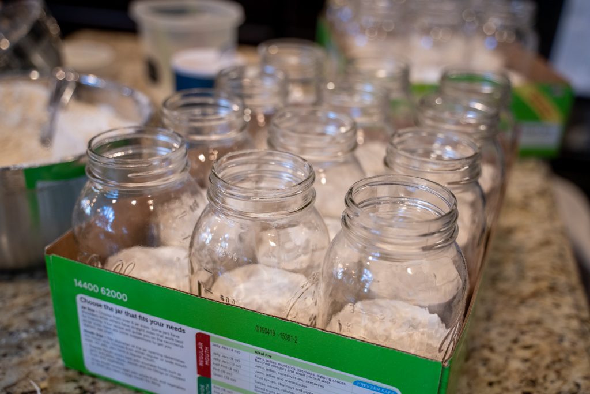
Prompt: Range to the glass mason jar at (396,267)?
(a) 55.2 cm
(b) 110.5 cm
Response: a

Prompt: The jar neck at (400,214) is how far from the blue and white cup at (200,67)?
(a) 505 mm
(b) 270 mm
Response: a

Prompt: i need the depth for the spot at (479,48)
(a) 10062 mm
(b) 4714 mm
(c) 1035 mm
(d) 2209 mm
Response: c

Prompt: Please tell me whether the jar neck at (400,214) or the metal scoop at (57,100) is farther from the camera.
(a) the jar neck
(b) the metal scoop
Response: b

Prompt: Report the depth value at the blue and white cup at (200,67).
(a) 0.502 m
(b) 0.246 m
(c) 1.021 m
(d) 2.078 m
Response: c

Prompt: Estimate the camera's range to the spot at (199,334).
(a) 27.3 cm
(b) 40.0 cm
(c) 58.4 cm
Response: c

